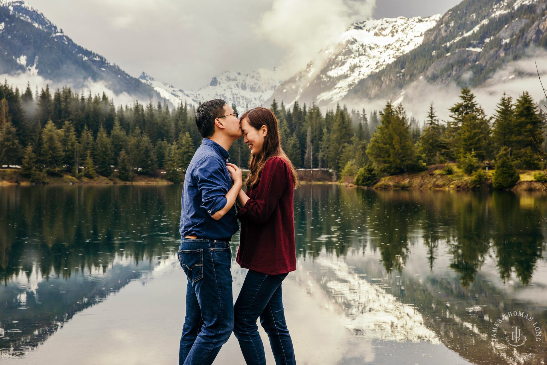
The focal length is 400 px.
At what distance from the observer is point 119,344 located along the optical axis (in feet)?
14.6

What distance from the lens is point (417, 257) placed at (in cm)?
955

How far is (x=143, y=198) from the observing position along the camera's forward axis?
32.2 m

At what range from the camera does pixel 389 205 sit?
25.1 meters

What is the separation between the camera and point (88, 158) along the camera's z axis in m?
72.6

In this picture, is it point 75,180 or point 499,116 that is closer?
point 499,116

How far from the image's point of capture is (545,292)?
6504 millimetres

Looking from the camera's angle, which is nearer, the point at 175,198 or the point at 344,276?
the point at 344,276

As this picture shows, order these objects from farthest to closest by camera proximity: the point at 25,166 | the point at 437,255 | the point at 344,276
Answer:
the point at 25,166, the point at 437,255, the point at 344,276

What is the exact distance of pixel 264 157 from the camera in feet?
10.8

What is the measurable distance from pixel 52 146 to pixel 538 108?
244ft

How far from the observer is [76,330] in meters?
4.87

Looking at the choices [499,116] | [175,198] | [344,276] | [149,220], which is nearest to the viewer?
[344,276]

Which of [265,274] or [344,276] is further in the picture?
[344,276]

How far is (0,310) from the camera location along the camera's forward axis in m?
5.67

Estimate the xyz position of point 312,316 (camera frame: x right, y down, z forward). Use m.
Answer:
(0.52, 1.80, 5.43)

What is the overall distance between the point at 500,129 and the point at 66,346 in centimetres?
4882

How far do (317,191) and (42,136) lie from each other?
48.1 metres

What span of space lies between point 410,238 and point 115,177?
2928 inches

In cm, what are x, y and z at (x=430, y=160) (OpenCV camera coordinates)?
(2009, -285, 5169)

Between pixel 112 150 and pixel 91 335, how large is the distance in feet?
264

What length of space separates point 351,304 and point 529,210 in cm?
1775

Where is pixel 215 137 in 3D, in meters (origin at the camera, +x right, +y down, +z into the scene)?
(-0.45, -0.35, 3.15)
